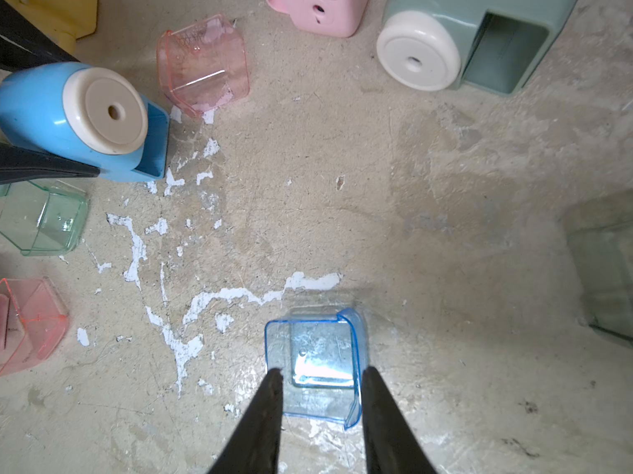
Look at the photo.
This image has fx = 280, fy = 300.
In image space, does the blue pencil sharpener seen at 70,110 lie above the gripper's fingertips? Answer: Yes.
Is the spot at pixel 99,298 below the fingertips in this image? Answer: No.
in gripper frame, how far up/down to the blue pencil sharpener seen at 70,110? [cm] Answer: The up/down move of the end effector in its own frame that lines it up with the blue pencil sharpener seen at 70,110 is 7.1 cm up.
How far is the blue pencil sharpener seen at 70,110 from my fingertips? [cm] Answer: The distance separating the blue pencil sharpener seen at 70,110 from the fingertips is 19.2 cm.
